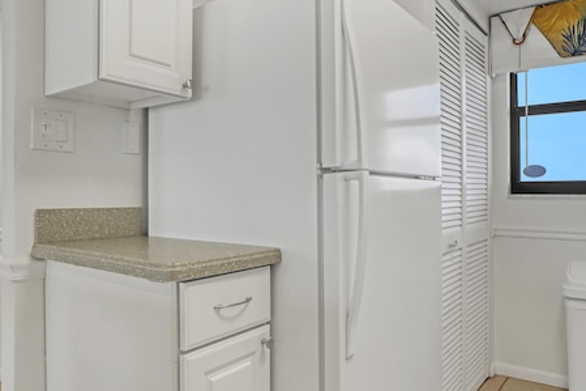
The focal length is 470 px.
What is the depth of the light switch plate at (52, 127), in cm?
155.6
